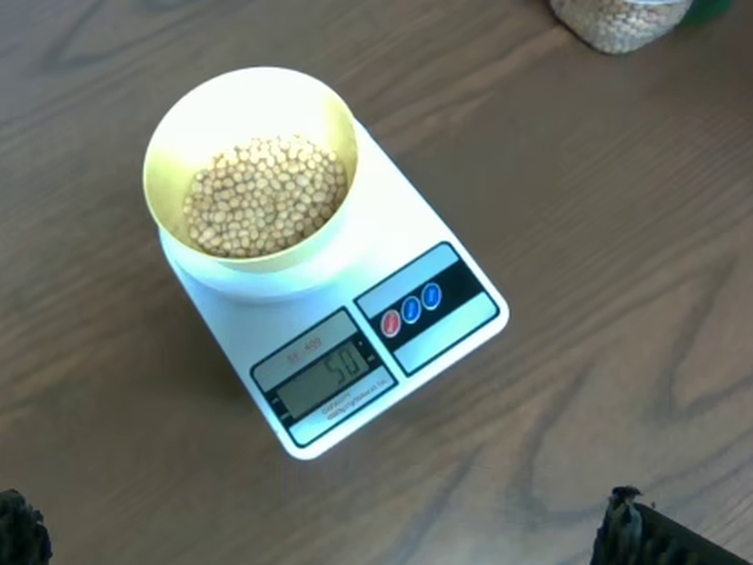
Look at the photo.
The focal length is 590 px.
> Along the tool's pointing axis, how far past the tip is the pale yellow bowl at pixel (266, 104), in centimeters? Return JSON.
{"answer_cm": 29.5}
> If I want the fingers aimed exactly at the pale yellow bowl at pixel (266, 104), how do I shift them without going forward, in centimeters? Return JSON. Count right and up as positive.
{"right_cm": -3.4, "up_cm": 3.8}
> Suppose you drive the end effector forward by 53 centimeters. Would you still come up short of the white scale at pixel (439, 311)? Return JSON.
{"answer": false}
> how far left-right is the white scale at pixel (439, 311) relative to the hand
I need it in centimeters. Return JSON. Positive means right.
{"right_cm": 6.6}
